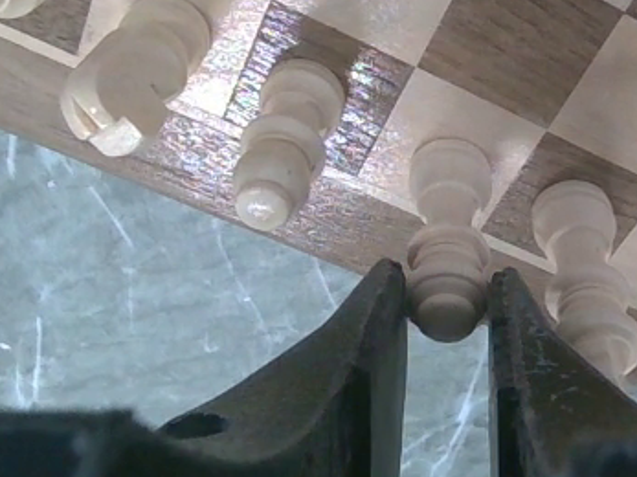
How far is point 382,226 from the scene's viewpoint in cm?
18.2

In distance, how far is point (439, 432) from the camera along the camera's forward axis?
258 millimetres

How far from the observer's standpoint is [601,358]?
0.131 metres

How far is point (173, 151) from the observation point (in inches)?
7.06

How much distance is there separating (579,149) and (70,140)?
109 millimetres

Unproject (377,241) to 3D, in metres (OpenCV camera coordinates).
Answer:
(0.014, 0.001, 0.185)

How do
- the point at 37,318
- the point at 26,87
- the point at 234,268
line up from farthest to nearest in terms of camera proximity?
the point at 37,318
the point at 234,268
the point at 26,87

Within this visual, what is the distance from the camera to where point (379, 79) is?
0.161 meters

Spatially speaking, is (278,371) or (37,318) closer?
(278,371)

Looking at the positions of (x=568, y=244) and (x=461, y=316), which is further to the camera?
(x=568, y=244)

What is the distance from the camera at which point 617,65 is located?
0.489 feet

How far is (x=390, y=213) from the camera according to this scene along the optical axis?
180 mm

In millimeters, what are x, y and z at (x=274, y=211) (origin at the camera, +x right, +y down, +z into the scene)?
(-6, -4, 133)

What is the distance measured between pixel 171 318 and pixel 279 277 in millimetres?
37

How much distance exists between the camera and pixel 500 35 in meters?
0.150

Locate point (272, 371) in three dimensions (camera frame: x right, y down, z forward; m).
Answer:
(-0.005, 0.015, 0.097)

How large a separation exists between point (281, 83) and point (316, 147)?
0.057 feet

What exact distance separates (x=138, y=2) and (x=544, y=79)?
80mm

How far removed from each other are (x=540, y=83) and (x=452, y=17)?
0.074 ft

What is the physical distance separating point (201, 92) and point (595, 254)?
8.7 centimetres

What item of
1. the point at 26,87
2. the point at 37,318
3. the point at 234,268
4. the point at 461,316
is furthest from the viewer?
the point at 37,318

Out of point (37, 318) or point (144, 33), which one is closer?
point (144, 33)

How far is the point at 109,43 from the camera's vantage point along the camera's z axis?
0.462ft
